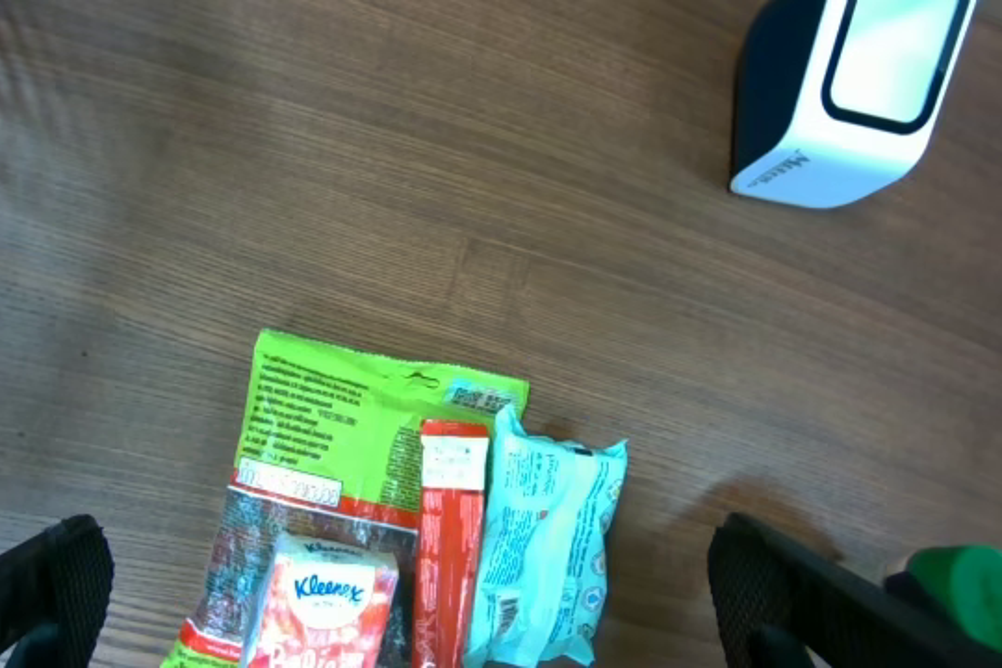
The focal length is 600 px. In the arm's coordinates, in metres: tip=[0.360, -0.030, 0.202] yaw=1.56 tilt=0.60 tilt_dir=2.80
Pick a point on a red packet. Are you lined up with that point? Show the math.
Red packet: at (455, 442)
Spot straight below the gripper: (322, 451)
Offset right in the image ≈ 0.063 m
Offset up in the image ≈ 0.004 m
Image right, in the arm's axes = (cos(yaw), sin(yaw)) = (cos(1.56), sin(1.56)) = (0.011, 1.000)
Image up, in the arm's axes = (-sin(yaw), cos(yaw)) = (-1.000, 0.011)
Move = offset right × image right + offset up × image up = 0.063 × (0.011, 1.000) + 0.004 × (-1.000, 0.011) = (-0.003, 0.063) m
Target = tip + move = (0.360, -0.030) + (-0.003, 0.063) = (0.357, 0.033) m
Length of the move = √((-0.003)² + 0.063²) = 0.063 m
Lined up (within 0.02 m)? 0.063 ≥ 0.02, so no
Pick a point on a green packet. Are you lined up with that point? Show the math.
Green packet: at (340, 399)
Spot straight below the gripper: (322, 451)
Offset right in the image ≈ 0.009 m
Offset up in the image ≈ 0.024 m
Image right, in the arm's axes = (cos(yaw), sin(yaw)) = (cos(1.56), sin(1.56)) = (0.011, 1.000)
Image up, in the arm's axes = (-sin(yaw), cos(yaw)) = (-1.000, 0.011)
Move = offset right × image right + offset up × image up = 0.009 × (0.011, 1.000) + 0.024 × (-1.000, 0.011) = (-0.024, 0.009) m
Target = tip + move = (0.360, -0.030) + (-0.024, 0.009) = (0.336, -0.021) m
Length of the move = √((-0.024)² + 0.009²) = 0.026 m
Lined up (within 0.02 m)? 0.026 ≥ 0.02, so no
